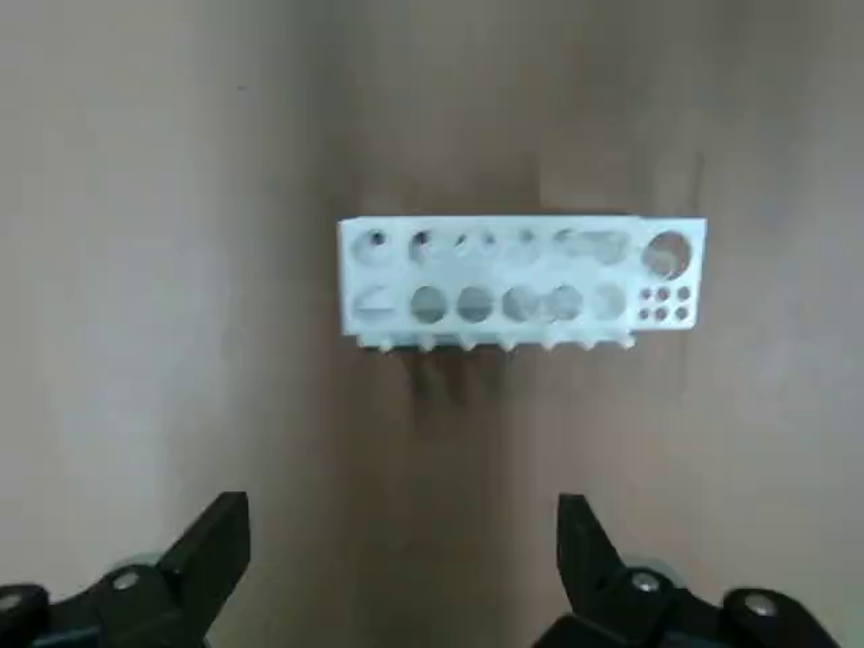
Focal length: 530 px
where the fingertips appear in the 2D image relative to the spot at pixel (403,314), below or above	Below
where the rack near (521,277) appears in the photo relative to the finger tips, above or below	Above
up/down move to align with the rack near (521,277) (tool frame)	Up by 6.2 cm
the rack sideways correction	Right by 5.7 cm
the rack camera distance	31.2 cm
